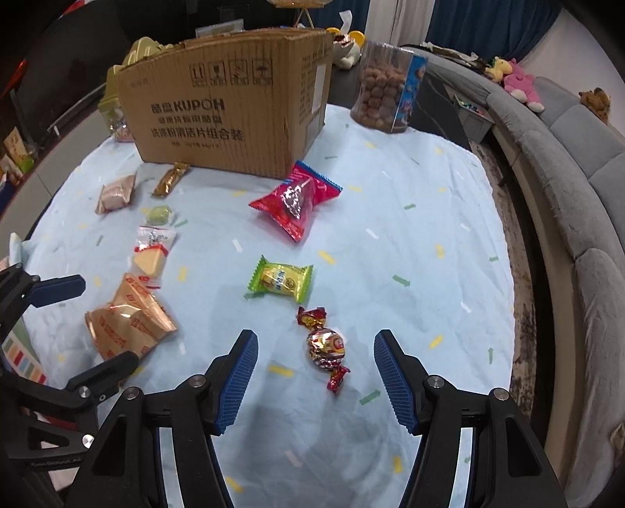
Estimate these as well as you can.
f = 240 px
Query: distance the spot at pixel x=136, y=282 and the spot at pixel x=436, y=297
(in mm)
Result: 250 mm
Query: Which is at less depth: the spot at pixel x=219, y=227 or the spot at pixel x=481, y=156?
Result: the spot at pixel x=219, y=227
Query: Which is closest to the camera between the spot at pixel x=278, y=108 and the spot at pixel x=202, y=392?
Result: the spot at pixel x=202, y=392
Query: Which of the two, the spot at pixel x=436, y=297 or the spot at pixel x=226, y=396, is further from the camera?
Result: the spot at pixel x=436, y=297
Query: Tell me the distance from the camera to the spot at pixel x=136, y=282. (in mm)
Result: 155 mm
Query: distance from the spot at pixel x=202, y=392 to the spot at pixel x=481, y=156? (in mm)
Result: 1667 mm
Query: How long would a straight line from the spot at pixel x=219, y=227 to the spot at pixel x=226, y=396 be? (in mm)
Result: 171 mm
